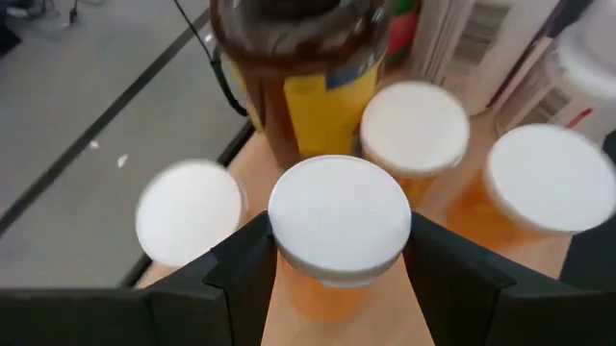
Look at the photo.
Depth order question: does the brown jar at x=303, y=71 come after the spot at x=550, y=13 going away from the camera? Write 1 for yes and 0 for no.
Answer:
0
How distant is the spot at x=415, y=95 from the brown jar at x=303, y=71? No need to be exact.
Answer:
2 inches
Tell me how far into the scene the spot at x=560, y=113 sits, measured from the camera. No need to be exact.
Answer:
6 inches
Is the gap between the camera and the spot at x=492, y=93 smaller than 12 inches? Write 1 for yes and 0 for no.
Answer:
1
Is the spot at x=133, y=19 more remote from the camera than the spot at x=103, y=154? Write 1 for yes and 0 for no.
Answer:
1
Depth check: is the spot at x=415, y=95 in front of the spot at x=11, y=185 from the camera's point of view? Write 1 for yes and 0 for no.
Answer:
1
Can you estimate how far the spot at x=11, y=185 is from the spot at x=560, y=113? No need to be exact.
Answer:
70 inches
